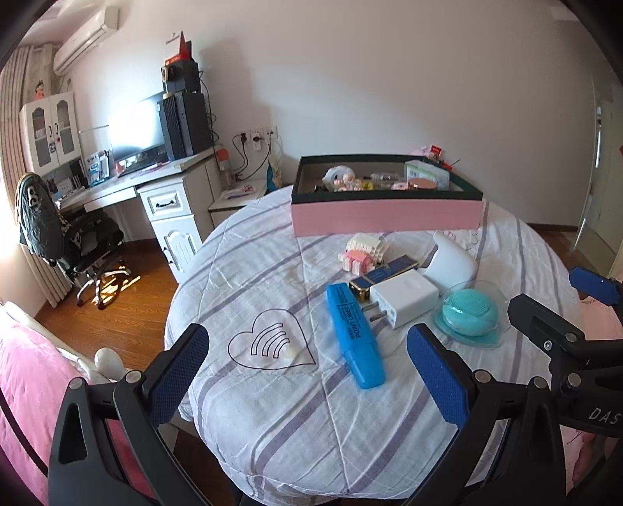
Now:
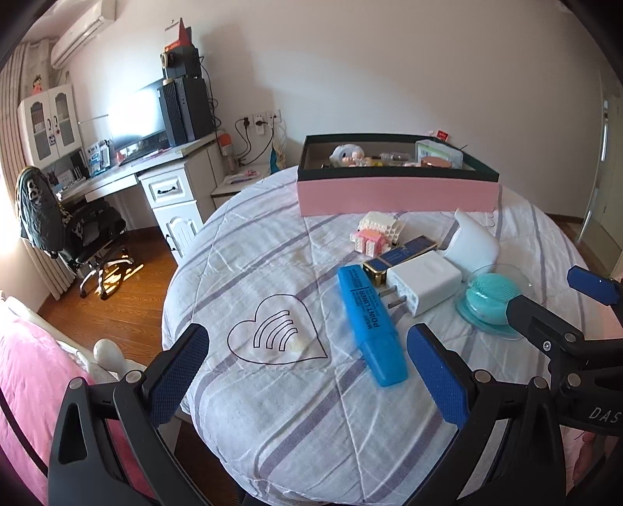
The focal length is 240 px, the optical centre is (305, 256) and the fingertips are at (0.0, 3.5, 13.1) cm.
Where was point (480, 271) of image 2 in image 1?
[456, 288]
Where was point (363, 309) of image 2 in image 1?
[347, 322]
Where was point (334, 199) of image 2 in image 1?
[325, 220]
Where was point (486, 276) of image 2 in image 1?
[462, 292]
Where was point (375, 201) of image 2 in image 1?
[364, 222]
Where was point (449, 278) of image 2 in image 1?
[426, 295]
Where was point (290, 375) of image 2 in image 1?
[283, 378]
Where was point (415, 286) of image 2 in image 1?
[394, 302]
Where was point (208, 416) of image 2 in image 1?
[210, 416]
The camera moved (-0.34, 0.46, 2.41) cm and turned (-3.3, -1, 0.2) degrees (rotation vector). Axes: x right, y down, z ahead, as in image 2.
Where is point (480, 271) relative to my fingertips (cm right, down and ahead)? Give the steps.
Match in image 1: (456, 288)
Lens distortion: too large to triangulate
Depth ≈ 16.0 cm
Right of the camera ≈ 14.5 cm
Down from the camera ≈ 1.3 cm
Offset = (right, down, depth) - fingertips = (14.5, 1.3, 16.0) - (0.0, 3.5, 13.1) = (14.5, -2.2, 2.9) cm
Between the fingers? no
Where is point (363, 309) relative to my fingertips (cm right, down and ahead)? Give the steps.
Match in image 1: (347, 322)
Lens distortion: small
With the camera's turn undone = (347, 322) rotated by (3.3, 1, -0.2) degrees = (351, 307)
Shift in x = 351 - 363 = -12 px
Pixels from centre = 351 - 305 = 46 px
Depth = (focal length * move right - pixels from centre * move ahead) / shift = (240 * (-0.34) - 46 * 2.41) / (-12) = (-81.6 - 110.86) / (-12) = -192.46 / (-12) = 16.0 cm
Right of the camera ≈ 4.0 cm
Down from the camera ≈ 3.7 cm
Offset = (right, down, depth) - fingertips = (4.0, 3.7, 16.0) - (0.0, 3.5, 13.1) = (4.0, 0.2, 2.9) cm
Between the fingers? no
